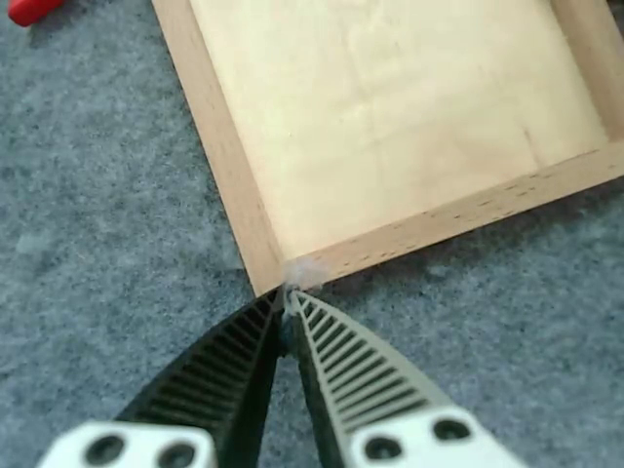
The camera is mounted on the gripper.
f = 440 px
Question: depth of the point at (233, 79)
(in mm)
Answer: ~135 millimeters

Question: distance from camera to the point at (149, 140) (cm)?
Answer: ~13.9 centimeters

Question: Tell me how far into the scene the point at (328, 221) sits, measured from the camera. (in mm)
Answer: ~130 millimeters

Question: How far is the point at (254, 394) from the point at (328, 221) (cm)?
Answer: ~5.5 centimeters

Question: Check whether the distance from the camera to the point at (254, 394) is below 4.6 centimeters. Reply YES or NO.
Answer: NO

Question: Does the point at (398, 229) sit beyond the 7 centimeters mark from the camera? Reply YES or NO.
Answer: YES

